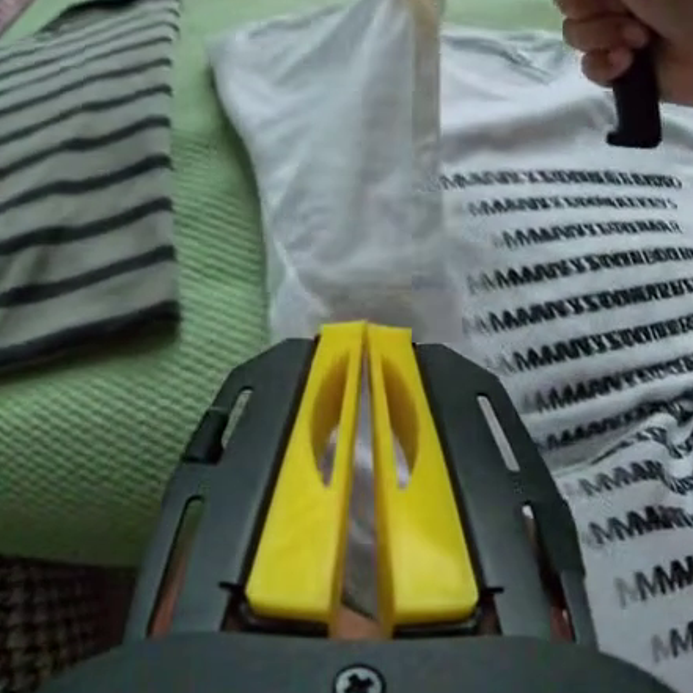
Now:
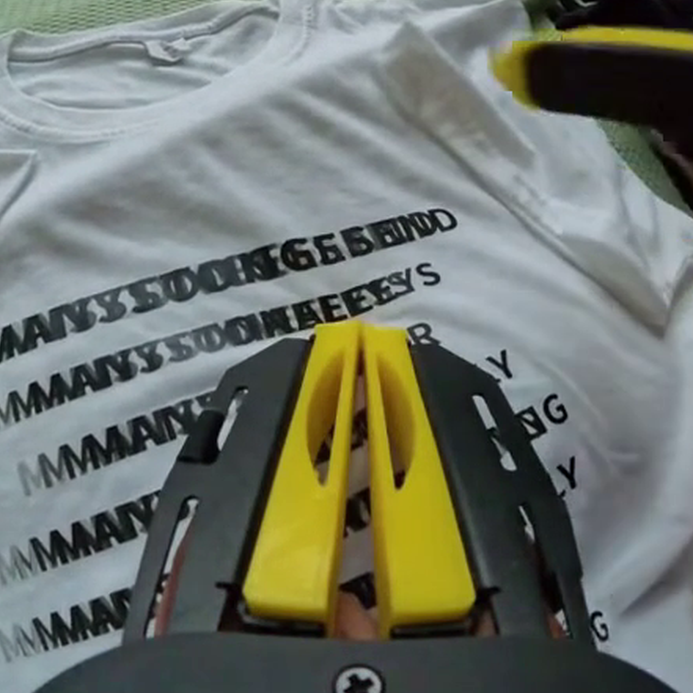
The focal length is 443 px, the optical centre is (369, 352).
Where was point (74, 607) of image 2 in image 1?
[523, 309]
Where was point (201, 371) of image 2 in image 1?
[586, 217]
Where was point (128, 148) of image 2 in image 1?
[525, 105]
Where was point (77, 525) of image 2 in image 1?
[529, 269]
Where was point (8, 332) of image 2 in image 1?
[480, 173]
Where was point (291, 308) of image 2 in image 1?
[620, 203]
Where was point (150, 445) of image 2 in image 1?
[566, 241]
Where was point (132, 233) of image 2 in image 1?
[539, 148]
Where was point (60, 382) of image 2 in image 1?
[517, 203]
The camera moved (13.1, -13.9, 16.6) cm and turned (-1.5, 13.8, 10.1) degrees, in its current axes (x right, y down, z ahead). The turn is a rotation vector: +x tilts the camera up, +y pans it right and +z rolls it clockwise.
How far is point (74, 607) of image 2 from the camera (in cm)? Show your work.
Match in image 1: (523, 309)
Lens distortion: too large to triangulate
Depth ~ 12.4 cm
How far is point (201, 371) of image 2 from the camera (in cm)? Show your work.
Match in image 1: (586, 217)
Lens distortion: too large to triangulate
Depth ~ 16.3 cm
